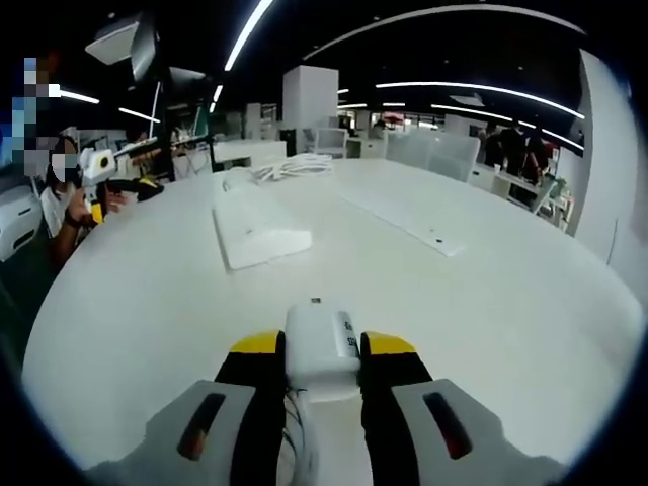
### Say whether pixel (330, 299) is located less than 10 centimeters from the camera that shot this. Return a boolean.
false

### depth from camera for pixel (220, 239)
~27 centimeters

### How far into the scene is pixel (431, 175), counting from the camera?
~72 centimeters

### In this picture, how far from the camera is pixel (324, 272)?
~21 centimeters

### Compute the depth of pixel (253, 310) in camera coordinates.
~17 centimeters

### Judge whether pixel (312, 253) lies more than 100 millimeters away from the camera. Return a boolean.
true

